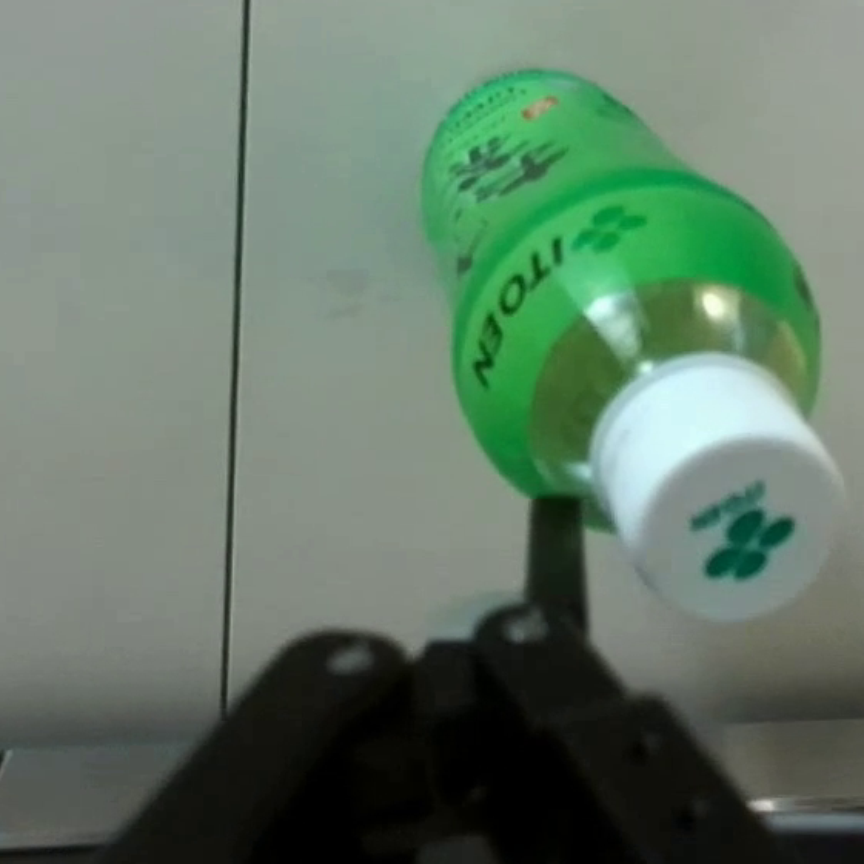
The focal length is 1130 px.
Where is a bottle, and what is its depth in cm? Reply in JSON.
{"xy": [633, 304], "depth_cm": 18.1}
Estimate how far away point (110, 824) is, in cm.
34.9
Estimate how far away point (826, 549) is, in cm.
16.0
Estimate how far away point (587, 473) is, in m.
0.18
